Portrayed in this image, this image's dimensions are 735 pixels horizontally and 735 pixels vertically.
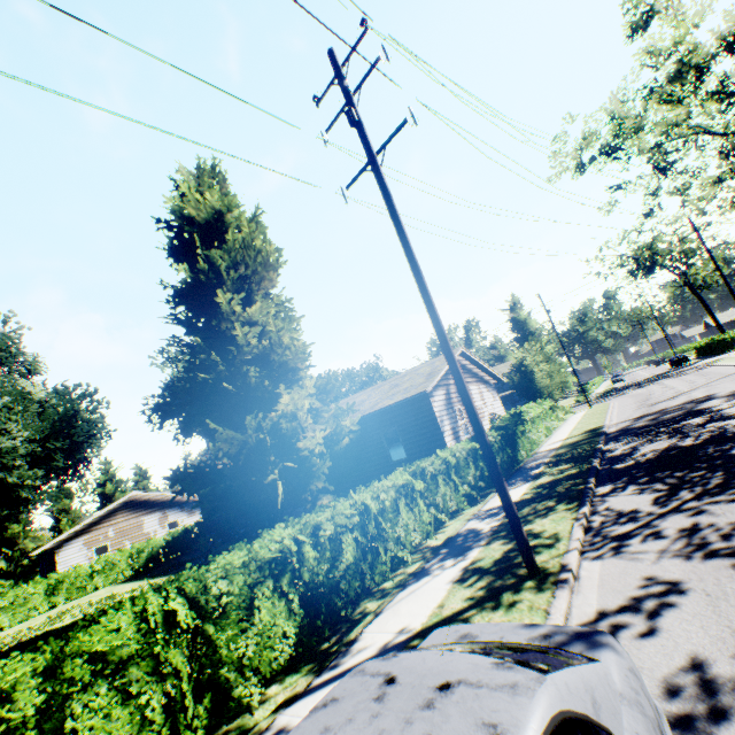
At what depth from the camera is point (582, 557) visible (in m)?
6.54

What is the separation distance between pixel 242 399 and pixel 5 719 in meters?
12.1

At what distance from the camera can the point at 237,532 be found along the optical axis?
14.6m

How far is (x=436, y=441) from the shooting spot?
16.3 meters

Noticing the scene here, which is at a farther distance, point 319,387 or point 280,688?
point 319,387

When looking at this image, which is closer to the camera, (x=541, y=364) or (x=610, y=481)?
(x=610, y=481)

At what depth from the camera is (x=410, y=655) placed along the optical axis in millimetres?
2469

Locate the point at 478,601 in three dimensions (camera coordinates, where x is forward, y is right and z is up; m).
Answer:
(5.99, 1.81, -3.81)

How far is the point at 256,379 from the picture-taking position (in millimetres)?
16422

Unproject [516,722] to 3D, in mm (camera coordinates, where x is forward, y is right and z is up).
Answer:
(1674, 677, -1619)

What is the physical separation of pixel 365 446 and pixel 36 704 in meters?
15.1

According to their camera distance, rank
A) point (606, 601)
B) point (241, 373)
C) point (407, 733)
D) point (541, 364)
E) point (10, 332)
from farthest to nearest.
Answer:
point (10, 332)
point (541, 364)
point (241, 373)
point (606, 601)
point (407, 733)

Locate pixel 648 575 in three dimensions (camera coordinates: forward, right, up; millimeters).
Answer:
(5324, 4068, -3020)

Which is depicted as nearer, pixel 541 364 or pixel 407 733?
pixel 407 733

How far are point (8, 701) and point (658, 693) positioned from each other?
6.34m

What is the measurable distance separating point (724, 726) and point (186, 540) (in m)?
33.1

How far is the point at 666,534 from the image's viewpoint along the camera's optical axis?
6.33 metres

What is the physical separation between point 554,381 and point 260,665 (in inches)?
1147

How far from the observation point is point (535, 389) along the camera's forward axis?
90.1 feet

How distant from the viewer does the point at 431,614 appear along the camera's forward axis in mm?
6062

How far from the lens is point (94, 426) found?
32.9 meters

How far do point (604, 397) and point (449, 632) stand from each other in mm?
46478

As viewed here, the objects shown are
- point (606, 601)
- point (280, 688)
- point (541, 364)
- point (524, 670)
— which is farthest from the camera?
point (541, 364)
